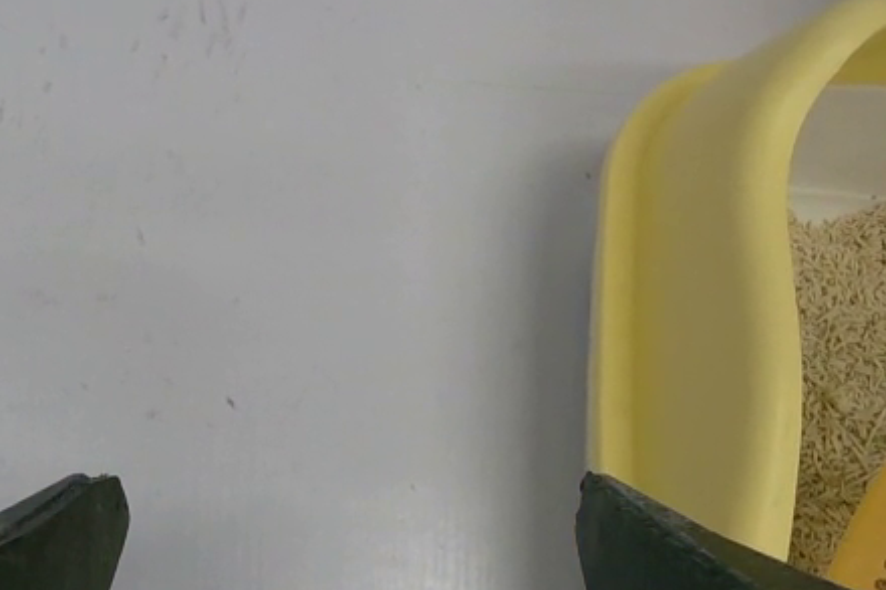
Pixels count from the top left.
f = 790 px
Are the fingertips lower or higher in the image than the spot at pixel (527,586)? higher
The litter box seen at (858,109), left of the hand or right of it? right
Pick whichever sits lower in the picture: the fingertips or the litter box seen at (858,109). the fingertips
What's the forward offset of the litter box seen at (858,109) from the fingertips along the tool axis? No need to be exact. 22 cm
